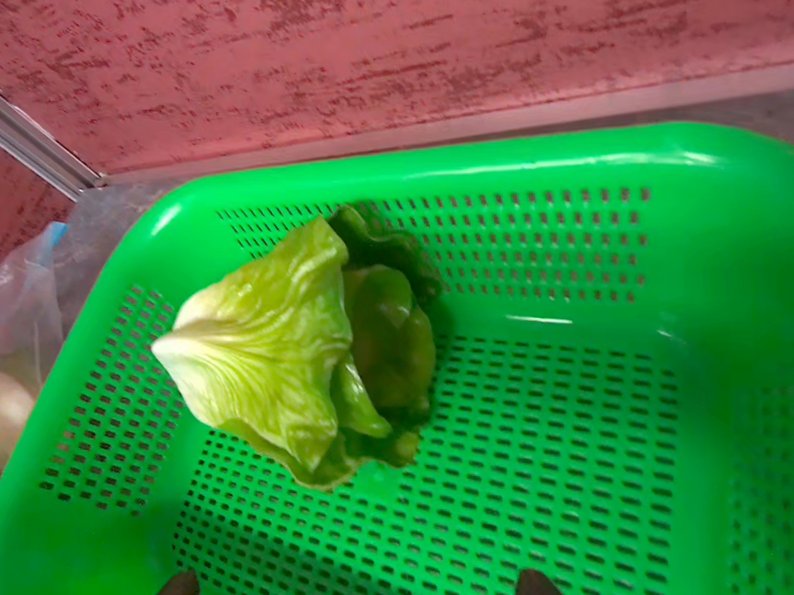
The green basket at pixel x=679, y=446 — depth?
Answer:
0.221 meters
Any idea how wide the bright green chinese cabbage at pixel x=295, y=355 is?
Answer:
0.143 meters
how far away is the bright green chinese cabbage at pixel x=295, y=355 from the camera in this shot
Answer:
0.222 meters
